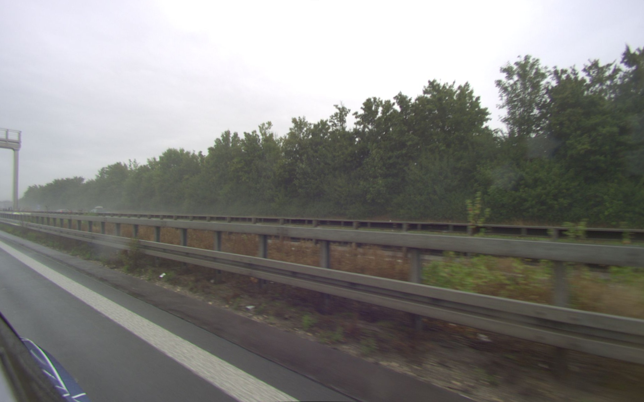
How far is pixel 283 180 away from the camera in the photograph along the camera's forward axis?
4262 centimetres

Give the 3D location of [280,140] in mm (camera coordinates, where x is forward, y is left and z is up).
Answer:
(51159, 5570, 8805)

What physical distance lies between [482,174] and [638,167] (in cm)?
897

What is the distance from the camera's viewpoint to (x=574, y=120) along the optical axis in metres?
24.2

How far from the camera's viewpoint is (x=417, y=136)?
32026mm

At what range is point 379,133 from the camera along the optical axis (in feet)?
117

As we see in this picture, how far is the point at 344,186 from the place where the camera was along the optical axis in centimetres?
3471

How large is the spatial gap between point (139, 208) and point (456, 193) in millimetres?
64097

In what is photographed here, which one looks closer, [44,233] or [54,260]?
[54,260]

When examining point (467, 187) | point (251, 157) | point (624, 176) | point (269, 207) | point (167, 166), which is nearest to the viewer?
point (624, 176)

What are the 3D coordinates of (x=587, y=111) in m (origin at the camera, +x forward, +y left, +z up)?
(24.01, -19.41, 6.20)

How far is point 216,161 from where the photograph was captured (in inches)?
2144

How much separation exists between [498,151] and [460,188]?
4.14 metres

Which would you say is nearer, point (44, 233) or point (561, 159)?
point (44, 233)

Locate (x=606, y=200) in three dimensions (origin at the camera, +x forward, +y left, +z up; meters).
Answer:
(21.68, -18.75, -0.01)

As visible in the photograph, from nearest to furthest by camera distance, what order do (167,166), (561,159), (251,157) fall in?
(561,159) → (251,157) → (167,166)

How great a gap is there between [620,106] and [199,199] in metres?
50.5

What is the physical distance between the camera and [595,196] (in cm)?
2202

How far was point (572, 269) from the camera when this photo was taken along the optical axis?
2.74 m

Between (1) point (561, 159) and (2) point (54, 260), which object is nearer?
(2) point (54, 260)

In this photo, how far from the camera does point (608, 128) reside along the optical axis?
21.3 meters

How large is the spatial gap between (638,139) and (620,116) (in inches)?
84.4

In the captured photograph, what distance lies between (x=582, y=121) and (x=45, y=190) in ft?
95.3
